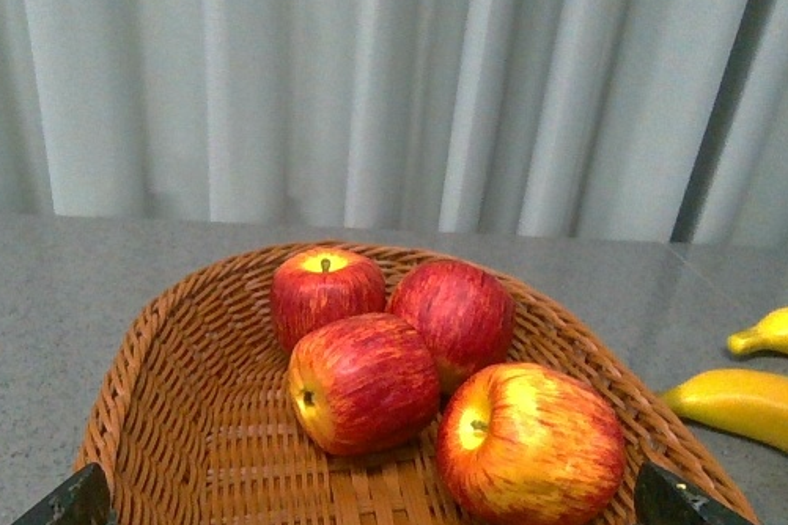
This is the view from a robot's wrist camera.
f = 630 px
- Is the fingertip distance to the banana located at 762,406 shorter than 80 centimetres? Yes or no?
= yes
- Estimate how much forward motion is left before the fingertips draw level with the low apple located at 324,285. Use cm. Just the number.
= 22.8
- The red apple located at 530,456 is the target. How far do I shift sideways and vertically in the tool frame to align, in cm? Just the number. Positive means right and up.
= (7.4, -8.7)
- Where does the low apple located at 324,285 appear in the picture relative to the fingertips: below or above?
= above
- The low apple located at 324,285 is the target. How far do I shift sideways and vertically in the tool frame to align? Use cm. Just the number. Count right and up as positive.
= (0.1, -7.6)
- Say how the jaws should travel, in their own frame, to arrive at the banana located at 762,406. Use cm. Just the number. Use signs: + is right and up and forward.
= (24.3, -13.6, 20.0)
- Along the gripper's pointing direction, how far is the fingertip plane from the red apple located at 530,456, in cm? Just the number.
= 10.1
